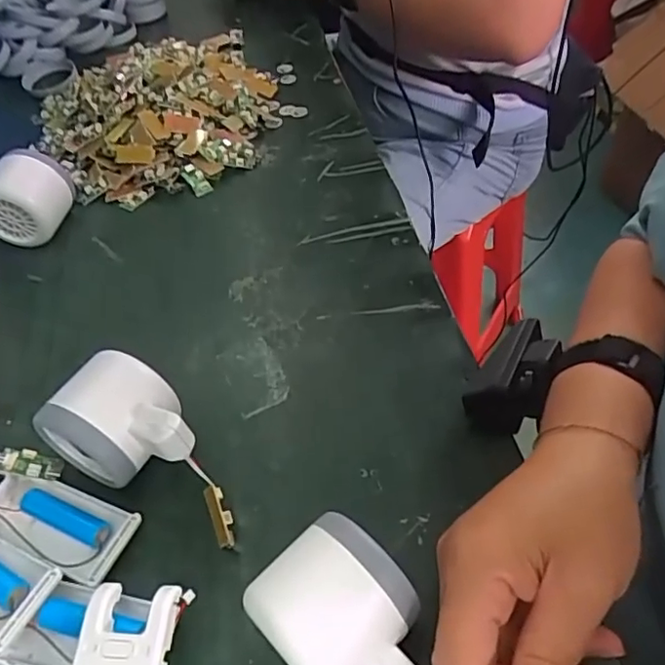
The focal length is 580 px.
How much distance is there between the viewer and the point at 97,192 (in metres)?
0.504

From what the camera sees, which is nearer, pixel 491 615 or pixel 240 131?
pixel 491 615

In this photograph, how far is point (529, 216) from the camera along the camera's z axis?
1.114 metres

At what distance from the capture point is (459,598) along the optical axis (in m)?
0.219

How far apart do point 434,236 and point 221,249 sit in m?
0.394

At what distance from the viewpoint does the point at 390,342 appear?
1.233 feet

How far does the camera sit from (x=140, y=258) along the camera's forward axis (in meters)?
0.447

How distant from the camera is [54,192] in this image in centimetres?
45.5

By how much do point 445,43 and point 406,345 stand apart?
475 millimetres

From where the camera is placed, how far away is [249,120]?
0.550 meters

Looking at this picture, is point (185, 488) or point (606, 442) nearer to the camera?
point (606, 442)

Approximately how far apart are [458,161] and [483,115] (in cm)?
6.2

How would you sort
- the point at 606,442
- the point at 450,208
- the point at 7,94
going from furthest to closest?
the point at 450,208 > the point at 7,94 > the point at 606,442

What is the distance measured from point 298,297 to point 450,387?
4.90 inches

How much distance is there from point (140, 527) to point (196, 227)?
9.93 inches

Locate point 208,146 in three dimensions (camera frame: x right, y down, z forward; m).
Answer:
(-0.109, -0.163, 0.515)

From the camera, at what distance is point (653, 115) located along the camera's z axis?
3.864 ft

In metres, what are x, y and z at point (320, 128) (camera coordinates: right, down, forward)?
(-0.011, -0.190, 0.544)

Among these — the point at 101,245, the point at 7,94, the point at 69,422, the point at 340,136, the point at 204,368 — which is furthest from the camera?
the point at 7,94

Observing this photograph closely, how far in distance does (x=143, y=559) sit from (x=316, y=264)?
22.8 cm

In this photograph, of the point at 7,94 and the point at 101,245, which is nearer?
the point at 101,245

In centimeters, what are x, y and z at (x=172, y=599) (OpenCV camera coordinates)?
(-7.2, 11.9, 25.8)

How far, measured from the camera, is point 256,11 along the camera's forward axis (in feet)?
2.371
